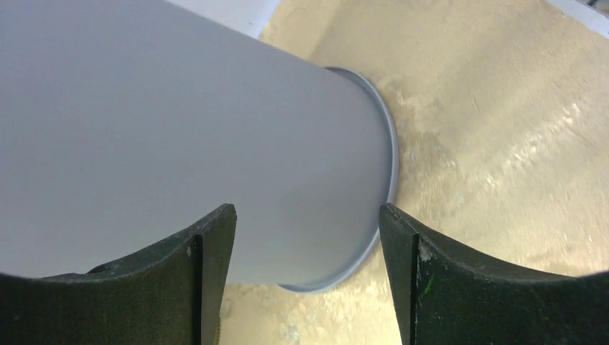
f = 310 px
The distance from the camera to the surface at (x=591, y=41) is 0.184 meters.
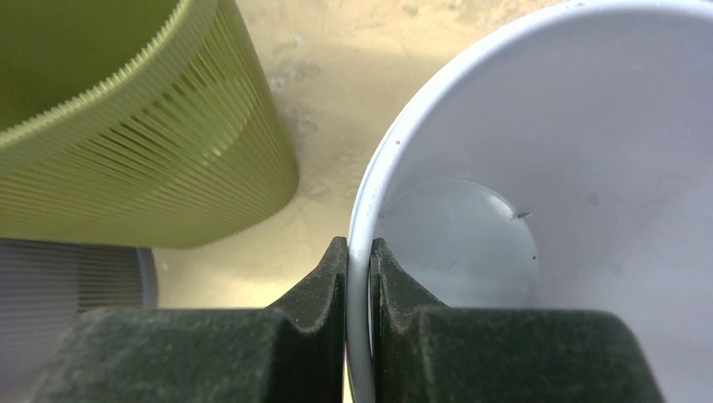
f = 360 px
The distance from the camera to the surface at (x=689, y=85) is 0.155 meters.
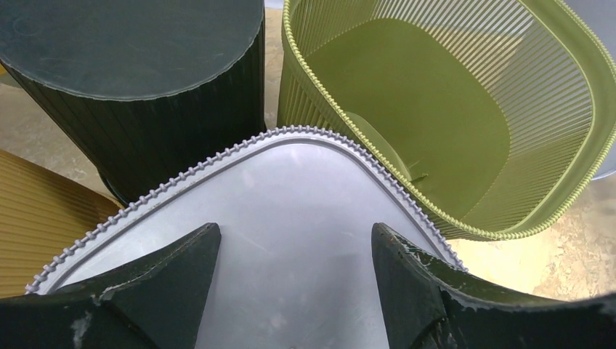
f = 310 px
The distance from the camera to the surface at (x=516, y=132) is 0.340 meters.
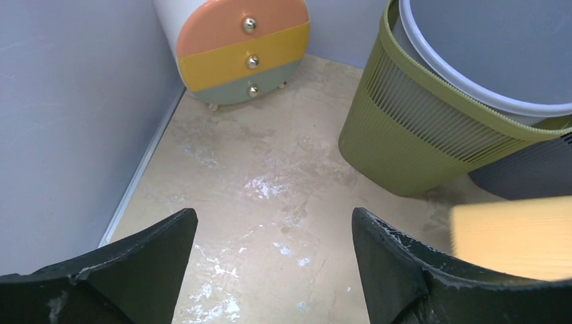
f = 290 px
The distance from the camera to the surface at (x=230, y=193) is 0.533 meters.
